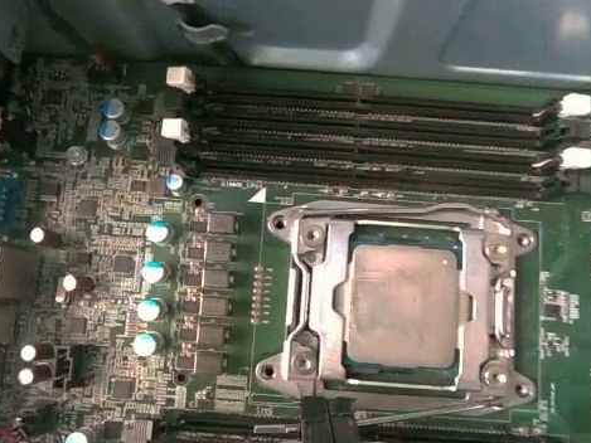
> How far off is the silver cpu cover @ (316, 298) from the socket @ (398, 213)?
about 4.5 cm
> Quick one: depth of the silver cpu cover @ (316, 298)?
about 18.3 cm
> Looking at this photo, what's the depth of the socket @ (398, 213)?
about 19.1 cm
> What depth would a depth sensor at the camera report for the point at (354, 5)?
about 16.7 cm
> What's the camera's distance to the point at (387, 171)?
about 19.4 cm
> What depth does the camera see the point at (241, 326) at?
about 18.7 cm
> camera to the point at (199, 319) distance pls
about 18.3 cm
